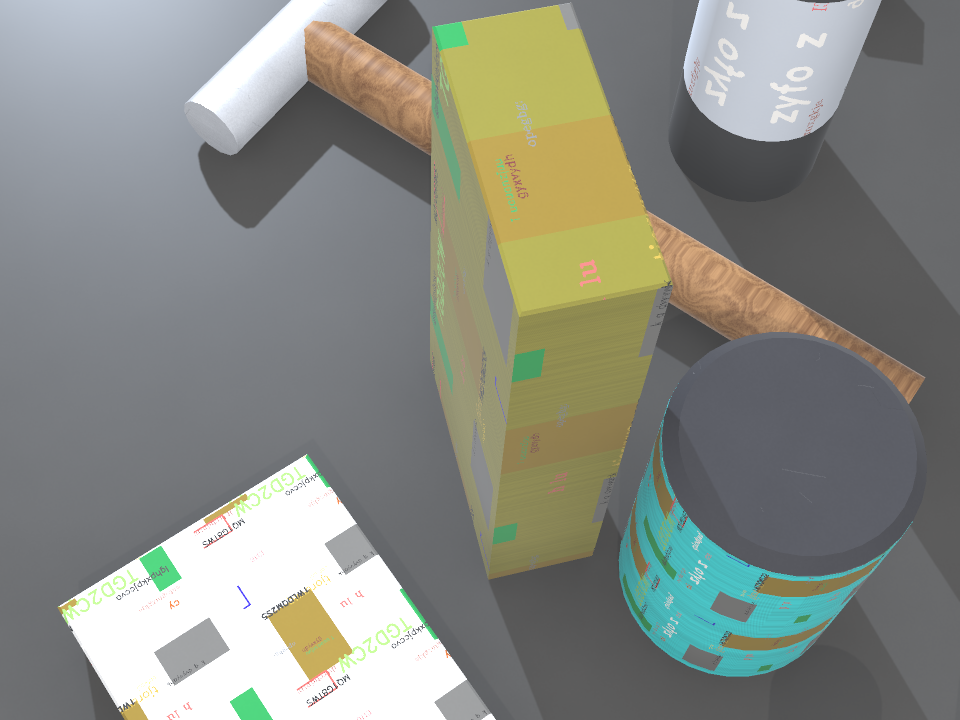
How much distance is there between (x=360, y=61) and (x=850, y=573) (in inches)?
11.16

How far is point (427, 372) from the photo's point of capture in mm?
531

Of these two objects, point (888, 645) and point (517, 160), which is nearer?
point (517, 160)

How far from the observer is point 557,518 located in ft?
1.50

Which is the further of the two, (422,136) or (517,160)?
(422,136)

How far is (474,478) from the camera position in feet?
1.56

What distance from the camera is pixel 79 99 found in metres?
0.58

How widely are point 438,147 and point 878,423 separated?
144mm

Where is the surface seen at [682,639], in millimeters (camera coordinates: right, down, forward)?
(64, 89, 461)

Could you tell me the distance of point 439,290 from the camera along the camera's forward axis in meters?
0.46

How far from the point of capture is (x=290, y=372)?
0.53m

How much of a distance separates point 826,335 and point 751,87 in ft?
0.30

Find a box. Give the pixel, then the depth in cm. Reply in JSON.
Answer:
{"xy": [535, 282], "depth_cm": 33.5}

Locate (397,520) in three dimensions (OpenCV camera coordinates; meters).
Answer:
(-0.029, 0.056, 0.504)

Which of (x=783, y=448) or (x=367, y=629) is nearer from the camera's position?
(x=783, y=448)

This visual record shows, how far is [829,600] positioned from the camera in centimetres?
41.4

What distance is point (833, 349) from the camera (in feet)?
1.36

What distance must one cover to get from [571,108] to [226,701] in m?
0.21
